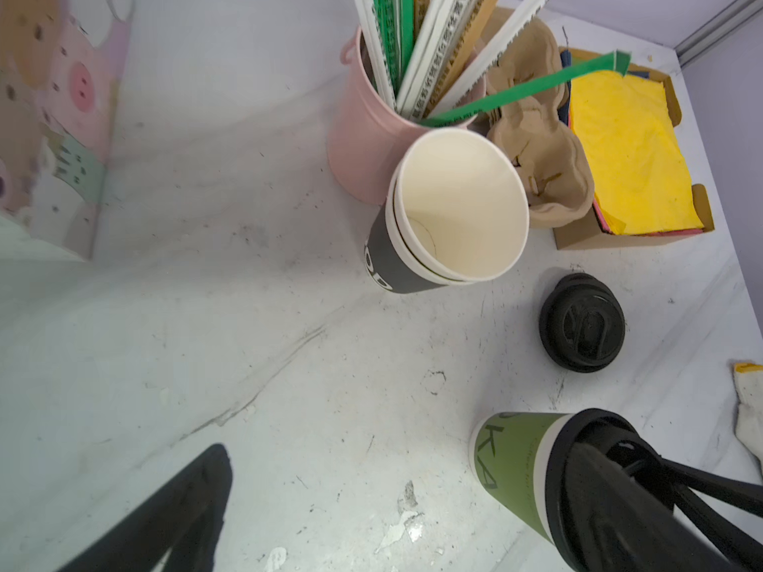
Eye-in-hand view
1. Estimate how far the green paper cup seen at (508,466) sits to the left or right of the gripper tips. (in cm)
right: 7.4 centimetres
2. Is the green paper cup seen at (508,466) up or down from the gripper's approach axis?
down
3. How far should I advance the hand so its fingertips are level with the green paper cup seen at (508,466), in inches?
about 3.7 inches
